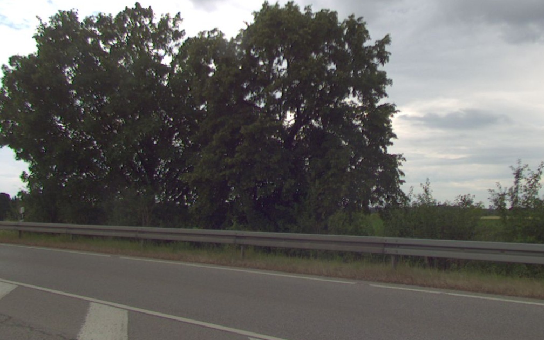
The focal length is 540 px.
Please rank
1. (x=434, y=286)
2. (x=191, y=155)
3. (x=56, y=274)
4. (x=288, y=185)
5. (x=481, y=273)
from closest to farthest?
(x=434, y=286) < (x=481, y=273) < (x=56, y=274) < (x=288, y=185) < (x=191, y=155)

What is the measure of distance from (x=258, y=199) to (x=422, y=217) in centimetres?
922

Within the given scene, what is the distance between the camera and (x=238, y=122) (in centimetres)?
1821

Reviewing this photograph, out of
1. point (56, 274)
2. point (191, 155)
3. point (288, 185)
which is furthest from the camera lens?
point (191, 155)

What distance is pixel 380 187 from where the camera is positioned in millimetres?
18309

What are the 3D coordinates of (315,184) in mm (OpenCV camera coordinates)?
(1400, 462, 17102)

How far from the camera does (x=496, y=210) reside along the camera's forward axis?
10.9 metres

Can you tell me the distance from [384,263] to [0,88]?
60.6ft

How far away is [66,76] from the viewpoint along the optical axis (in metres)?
21.0

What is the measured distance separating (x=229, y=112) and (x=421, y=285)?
1347 cm

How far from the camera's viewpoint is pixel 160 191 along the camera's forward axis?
19500mm

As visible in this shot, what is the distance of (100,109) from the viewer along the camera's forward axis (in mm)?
22713

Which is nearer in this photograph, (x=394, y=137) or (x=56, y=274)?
(x=56, y=274)

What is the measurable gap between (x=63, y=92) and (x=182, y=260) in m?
11.0

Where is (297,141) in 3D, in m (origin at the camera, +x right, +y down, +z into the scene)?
(0.87, -0.96, 18.45)

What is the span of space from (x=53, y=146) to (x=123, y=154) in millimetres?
3594

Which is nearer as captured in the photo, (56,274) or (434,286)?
(434,286)

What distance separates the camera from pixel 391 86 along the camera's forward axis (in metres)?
18.8

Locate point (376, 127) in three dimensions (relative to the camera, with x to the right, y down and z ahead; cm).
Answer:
(350, -137, 1806)

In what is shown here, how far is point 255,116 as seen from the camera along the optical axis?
18501 mm

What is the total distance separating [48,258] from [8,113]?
11104 mm

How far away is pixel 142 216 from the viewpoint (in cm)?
1894

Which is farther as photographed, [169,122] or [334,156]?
[169,122]
